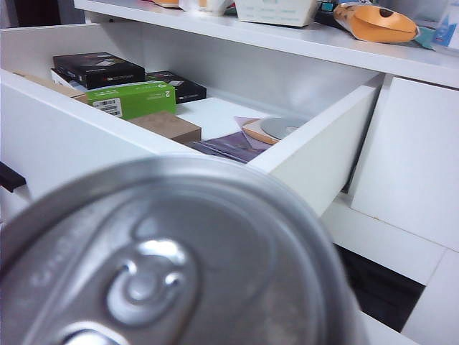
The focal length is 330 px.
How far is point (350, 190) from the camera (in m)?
0.462
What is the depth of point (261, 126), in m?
0.524
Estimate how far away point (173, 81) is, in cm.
62.6
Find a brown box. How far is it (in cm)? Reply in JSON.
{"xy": [166, 126], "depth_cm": 47.3}
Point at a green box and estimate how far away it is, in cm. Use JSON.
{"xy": [133, 99], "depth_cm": 49.8}
